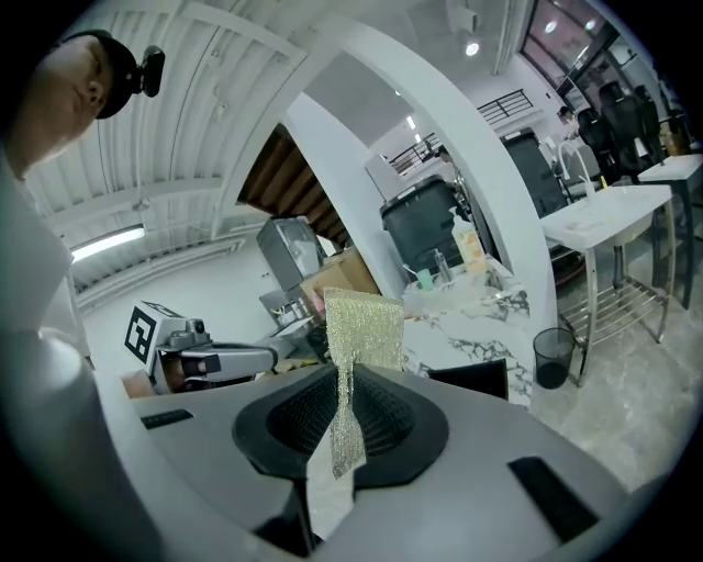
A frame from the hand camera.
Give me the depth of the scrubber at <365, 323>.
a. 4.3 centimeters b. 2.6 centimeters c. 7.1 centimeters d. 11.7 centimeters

d

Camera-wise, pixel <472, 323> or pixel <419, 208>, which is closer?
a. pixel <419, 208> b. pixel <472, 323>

b

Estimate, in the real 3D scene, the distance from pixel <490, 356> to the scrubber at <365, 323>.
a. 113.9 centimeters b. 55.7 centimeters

b

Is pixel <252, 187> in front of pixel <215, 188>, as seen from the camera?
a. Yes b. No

b

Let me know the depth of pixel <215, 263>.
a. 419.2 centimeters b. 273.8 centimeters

b

